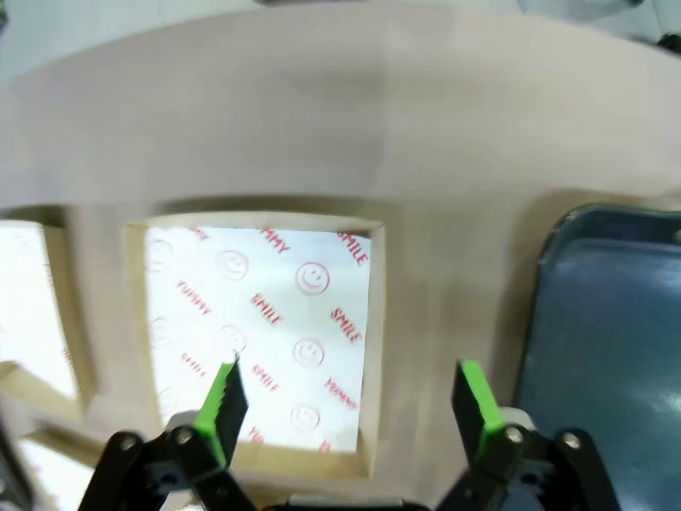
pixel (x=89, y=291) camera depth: 21.7 centimeters.
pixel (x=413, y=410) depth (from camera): 20.9 centimeters.
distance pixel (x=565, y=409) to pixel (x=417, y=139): 18.1 centimeters.
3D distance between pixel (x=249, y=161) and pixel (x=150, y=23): 11.2 centimeters.
